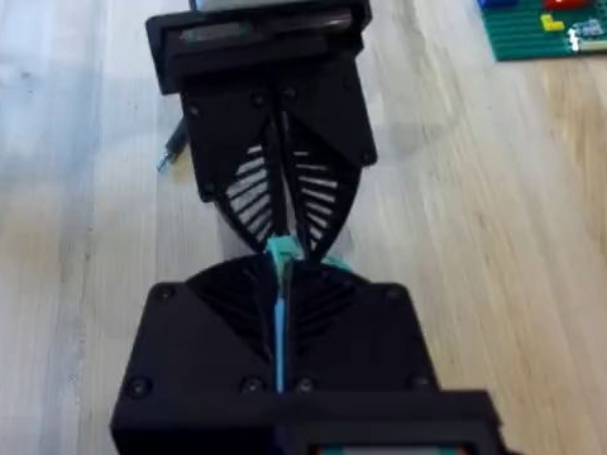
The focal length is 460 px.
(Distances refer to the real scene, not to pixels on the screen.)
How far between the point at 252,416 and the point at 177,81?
14.9cm

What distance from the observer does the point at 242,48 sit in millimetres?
197

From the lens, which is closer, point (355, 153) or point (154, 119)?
point (355, 153)

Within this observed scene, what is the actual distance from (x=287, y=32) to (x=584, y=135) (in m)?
0.295

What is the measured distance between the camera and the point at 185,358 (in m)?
0.122

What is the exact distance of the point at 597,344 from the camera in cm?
32.2

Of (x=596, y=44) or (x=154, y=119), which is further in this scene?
(x=596, y=44)

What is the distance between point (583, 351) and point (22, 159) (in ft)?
1.380

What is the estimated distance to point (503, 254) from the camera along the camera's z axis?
34.0cm

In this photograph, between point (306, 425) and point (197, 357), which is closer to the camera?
point (306, 425)

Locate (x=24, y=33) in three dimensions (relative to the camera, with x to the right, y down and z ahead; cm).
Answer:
(-24.0, -16.7, 38.1)

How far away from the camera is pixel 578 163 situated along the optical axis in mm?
373

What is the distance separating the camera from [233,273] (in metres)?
0.159

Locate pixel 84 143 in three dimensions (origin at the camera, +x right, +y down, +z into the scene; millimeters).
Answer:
(-169, -65, 347)

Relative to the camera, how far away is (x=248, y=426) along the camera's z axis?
98mm

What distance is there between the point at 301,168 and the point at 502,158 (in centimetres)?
21.5

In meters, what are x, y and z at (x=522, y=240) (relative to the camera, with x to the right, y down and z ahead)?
(0.158, 0.009, 0.345)

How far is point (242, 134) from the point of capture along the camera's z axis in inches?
8.21

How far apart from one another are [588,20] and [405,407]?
0.451 m

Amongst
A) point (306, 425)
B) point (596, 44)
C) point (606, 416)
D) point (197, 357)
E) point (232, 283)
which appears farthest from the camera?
point (596, 44)

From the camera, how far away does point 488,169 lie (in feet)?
1.197

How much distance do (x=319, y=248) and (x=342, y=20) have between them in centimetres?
10.5

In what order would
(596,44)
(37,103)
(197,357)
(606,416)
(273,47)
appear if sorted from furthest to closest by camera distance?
1. (596,44)
2. (37,103)
3. (606,416)
4. (273,47)
5. (197,357)
